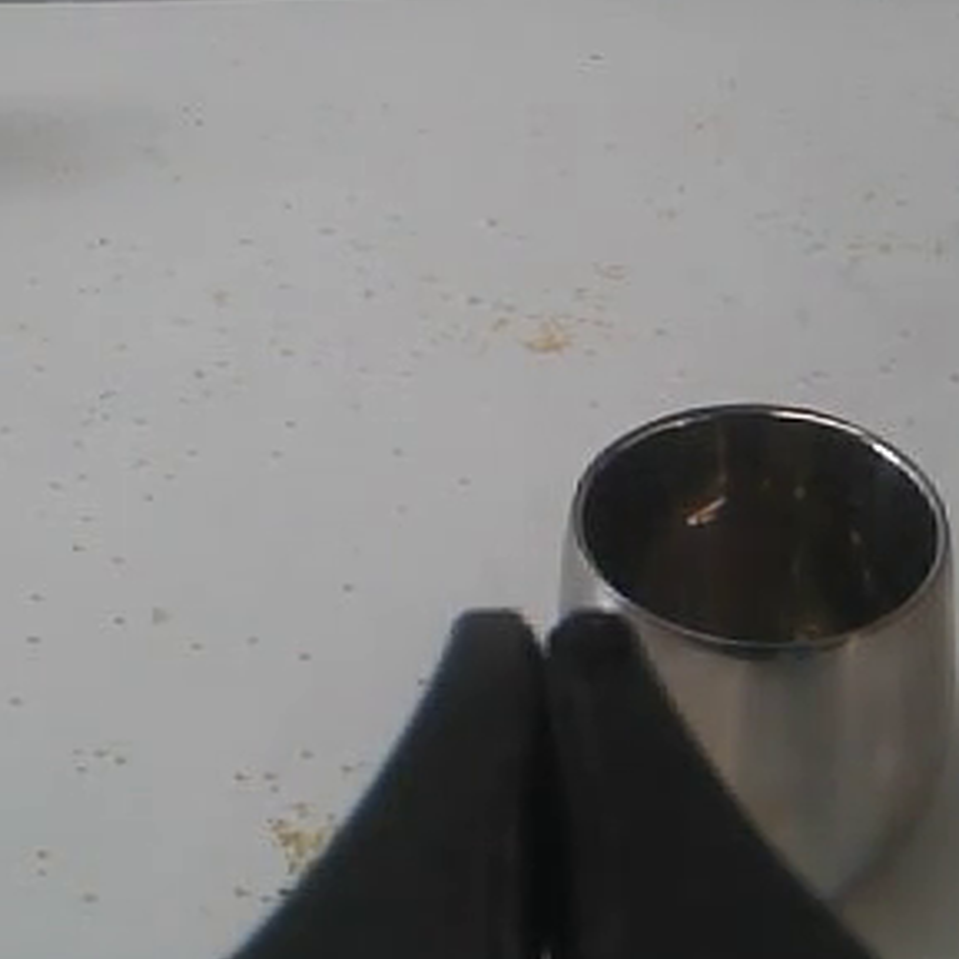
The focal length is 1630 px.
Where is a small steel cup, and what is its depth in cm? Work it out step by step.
Position in the image: (771, 549)
Opposite edges: (644, 429), (940, 765)
Size in pixels = sqrt((940 - 644)^2 + (765 - 429)^2) = 448 px
Physical size ≈ 8.3 cm
Depth = focal length * physical size / size in pixels = 1630 * 8.3 / 448 = 30.2 cm
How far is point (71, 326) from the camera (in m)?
0.49
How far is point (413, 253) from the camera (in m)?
0.52
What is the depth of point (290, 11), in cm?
71.6
